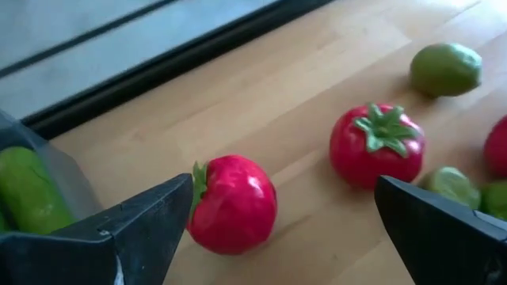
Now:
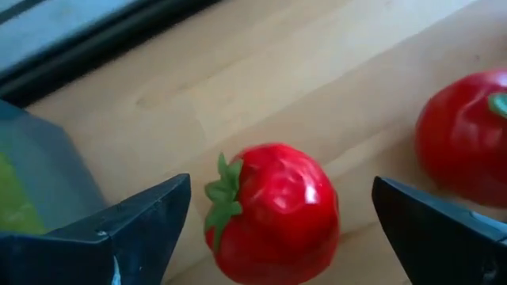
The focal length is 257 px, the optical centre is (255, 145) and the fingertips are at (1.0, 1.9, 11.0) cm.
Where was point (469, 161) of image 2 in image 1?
[354, 161]
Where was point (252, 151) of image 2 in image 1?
[215, 159]
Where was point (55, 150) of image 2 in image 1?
[69, 172]
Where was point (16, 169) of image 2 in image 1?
[45, 182]
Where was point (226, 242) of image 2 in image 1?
[198, 214]
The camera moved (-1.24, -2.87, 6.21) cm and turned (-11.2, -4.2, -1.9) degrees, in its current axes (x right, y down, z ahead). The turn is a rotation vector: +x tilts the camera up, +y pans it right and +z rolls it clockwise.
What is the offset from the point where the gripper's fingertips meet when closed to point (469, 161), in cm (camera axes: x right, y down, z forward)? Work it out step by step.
Match in image 1: (354, 161)
Lens distortion: small
Without the rotation = (354, 161) rotated by (11.2, 4.2, 1.9) degrees = (377, 114)
Shift in x = 377 - 469 = -92 px
Pixels from centre = 377 - 255 = 122 px
Depth = (focal length × move right - pixels from centre × move ahead) / shift = (257 × (-1.24) - 122 × 6.21) / (-92) = (-318.68 - 757.62) / (-92) = -1076.3 / (-92) = 11.7 cm
Right of the camera ≈ 9.9 cm
Down from the camera ≈ 0.8 cm
From the fingertips = (right, down, depth) - fingertips = (9.9, 0.8, 11.7) - (1.0, 1.9, 11.0) = (8.9, -1.1, 0.7) cm
Between the fingers? no
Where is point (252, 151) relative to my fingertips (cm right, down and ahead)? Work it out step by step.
Match in image 1: (215, 159)
Lens distortion: small
Without the rotation = (215, 159) rotated by (11.2, 4.2, 1.9) degrees = (234, 108)
Shift in y = 108 - 151 = -43 px
Pixels from centre = 108 - 145 = -37 px
Depth = (focal length × move down - pixels from centre × move ahead) / shift = (257 × (-2.87) - (-37) × 6.21) / (-43) = (-737.59 - (-229.77)) / (-43) = -507.82 / (-43) = 11.8 cm
Right of the camera = (x - centre x) × depth / focal length = (252 - 255) × 11.8 / 257 = -0.1 cm
Down from the camera = (y - centre y) × depth / focal length = (151 - 145) × 11.8 / 257 = 0.3 cm
From the fingertips = (right, down, depth) - fingertips = (-0.1, 0.3, 11.8) - (1.0, 1.9, 11.0) = (-1.1, -1.6, 0.8) cm
Between the fingers? maybe
